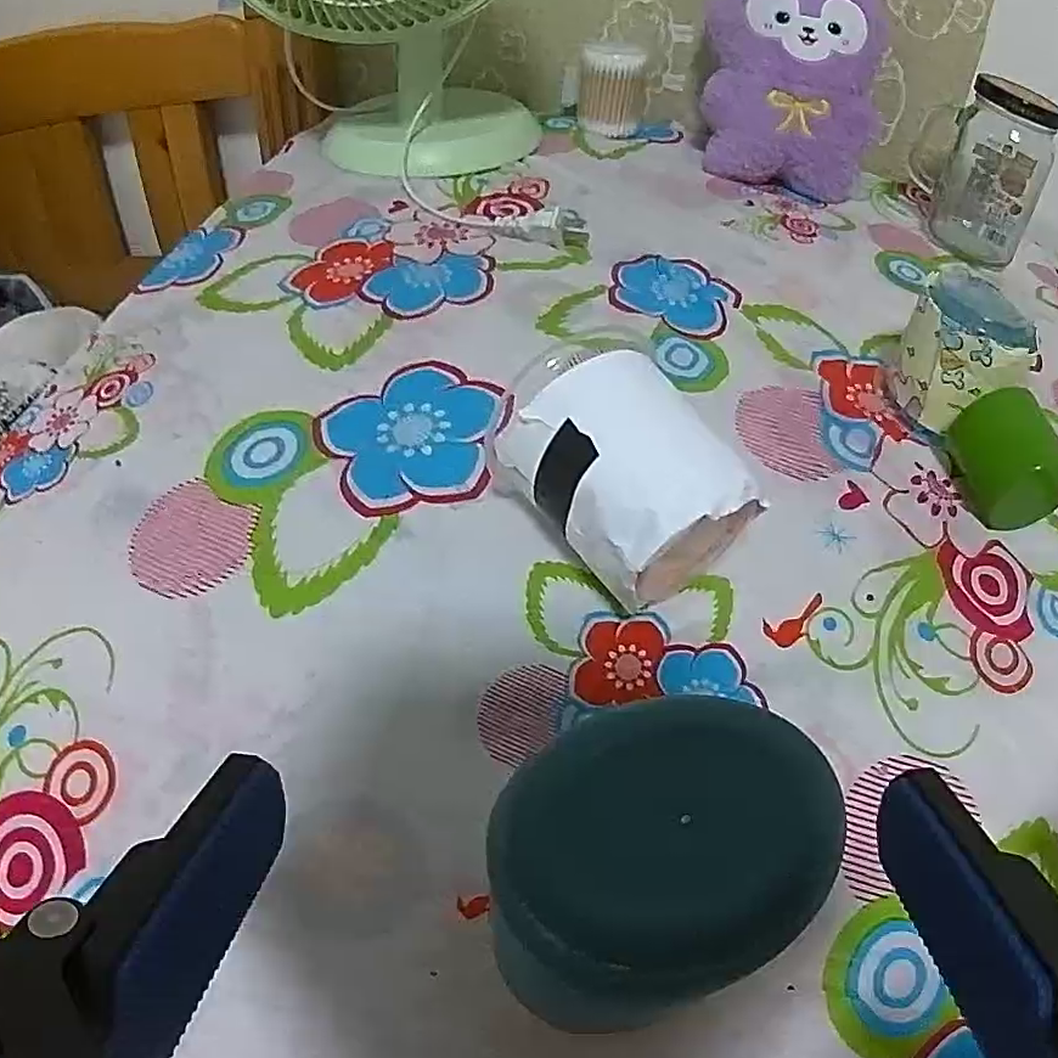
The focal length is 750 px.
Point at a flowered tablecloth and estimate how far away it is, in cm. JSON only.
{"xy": [350, 677], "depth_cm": 24.6}
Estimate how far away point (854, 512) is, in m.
0.310
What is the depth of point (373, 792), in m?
0.222
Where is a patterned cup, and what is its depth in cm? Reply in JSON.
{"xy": [969, 338], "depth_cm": 30.2}
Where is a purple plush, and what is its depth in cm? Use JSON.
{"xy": [794, 57], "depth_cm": 43.9}
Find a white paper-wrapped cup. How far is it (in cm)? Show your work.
Position in the image: (630, 470)
Opposite edges: (561, 535), (693, 411)
Size in the image = √((693 − 561)² + (535 − 411)²) = 181 px
Actual size ≈ 6.0 cm
Depth = focal length × actual size ÷ size in the image = 750 × 6.0 ÷ 181 = 24.9 cm
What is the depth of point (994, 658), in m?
0.268
